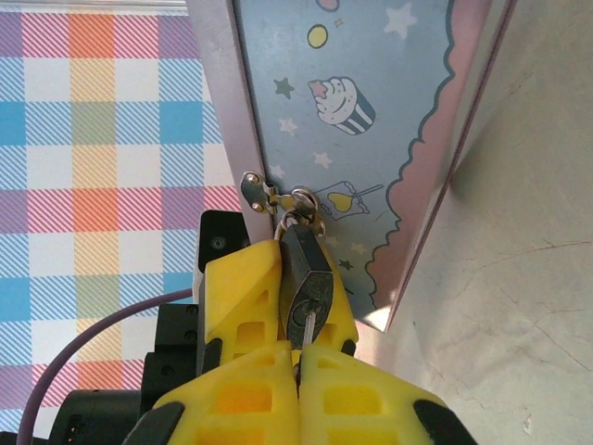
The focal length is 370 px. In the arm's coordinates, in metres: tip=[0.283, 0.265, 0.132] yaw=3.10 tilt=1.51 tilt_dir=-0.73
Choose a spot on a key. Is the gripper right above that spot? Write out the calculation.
Key: at (312, 326)
Spot straight below the gripper: right of the picture
Error right in the picture ≈ -0.015 m
Error up in the picture ≈ 0.007 m
Picture right, in the arm's axes = (cos(yaw), sin(yaw)) = (cos(3.10), sin(3.10)) = (-0.999, 0.042)
Picture up, in the arm's axes = (-sin(yaw), cos(yaw)) = (-0.042, -0.999)
Move = error right × picture right + error up × picture up = -0.015 × (-0.999, 0.042) + 0.007 × (-0.042, -0.999) = (0.015, -0.008) m
Goal = tip + move = (0.283, 0.265) + (0.015, -0.008) = (0.298, 0.257) m
Distance to move = √(0.015² + (-0.008)²) = 0.017 m
Lined up (within 0.02 m)? 0.017 < 0.02, so yes
